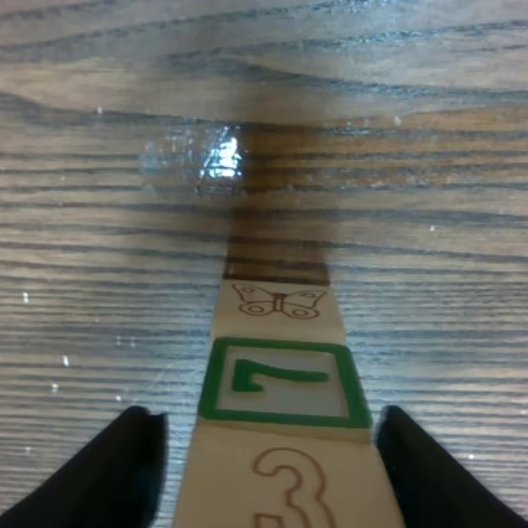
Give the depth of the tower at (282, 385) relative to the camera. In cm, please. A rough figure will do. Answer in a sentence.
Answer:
Its depth is about 9 cm.
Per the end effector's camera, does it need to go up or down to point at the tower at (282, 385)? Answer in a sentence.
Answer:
Shift up, then it points at the tower at (282, 385).
